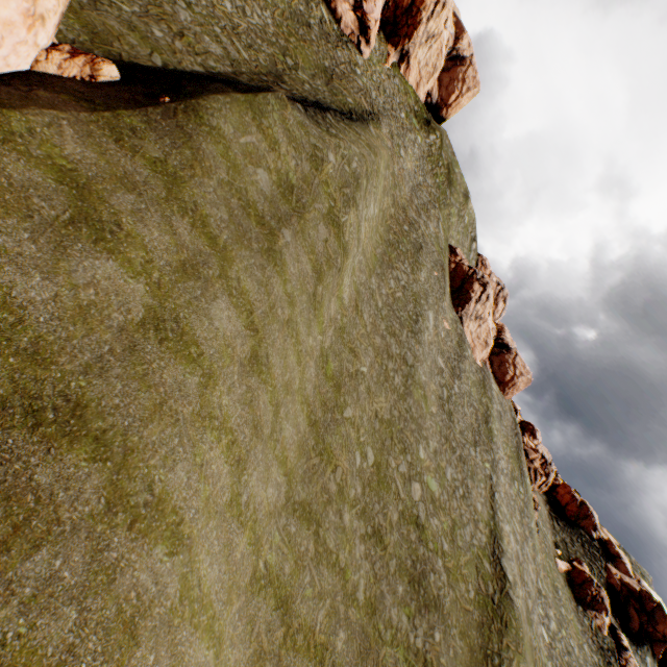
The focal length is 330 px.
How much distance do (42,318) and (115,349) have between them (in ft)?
5.32

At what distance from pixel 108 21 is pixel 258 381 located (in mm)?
19847

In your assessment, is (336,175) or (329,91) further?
(329,91)

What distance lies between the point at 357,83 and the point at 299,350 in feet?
117

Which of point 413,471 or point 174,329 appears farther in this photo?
point 413,471

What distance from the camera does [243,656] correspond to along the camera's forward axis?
1103 cm

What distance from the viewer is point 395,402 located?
2595 centimetres

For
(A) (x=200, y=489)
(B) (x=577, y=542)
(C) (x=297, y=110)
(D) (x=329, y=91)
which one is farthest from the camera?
(B) (x=577, y=542)

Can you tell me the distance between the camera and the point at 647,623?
47000 millimetres

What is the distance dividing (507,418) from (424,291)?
2447 cm

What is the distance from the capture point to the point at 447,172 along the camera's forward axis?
55.7 m

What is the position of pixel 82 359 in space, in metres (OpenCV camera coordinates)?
(-6.04, 0.61, 8.03)

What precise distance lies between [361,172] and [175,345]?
1898 cm

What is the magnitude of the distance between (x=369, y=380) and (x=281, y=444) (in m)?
10.5

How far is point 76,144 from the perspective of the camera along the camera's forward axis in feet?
31.6

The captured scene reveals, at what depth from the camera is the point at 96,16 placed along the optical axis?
16.3m

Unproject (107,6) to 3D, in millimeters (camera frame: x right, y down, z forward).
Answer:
(-11671, -16900, 17250)

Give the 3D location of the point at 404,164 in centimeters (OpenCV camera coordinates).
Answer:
(901, -2138, 4209)

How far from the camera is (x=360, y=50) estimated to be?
40031 millimetres

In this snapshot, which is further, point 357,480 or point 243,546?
point 357,480

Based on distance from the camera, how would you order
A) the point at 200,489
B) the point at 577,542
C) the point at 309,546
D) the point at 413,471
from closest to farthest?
the point at 200,489 < the point at 309,546 < the point at 413,471 < the point at 577,542

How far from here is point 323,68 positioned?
108 ft

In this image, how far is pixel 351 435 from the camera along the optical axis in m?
20.5
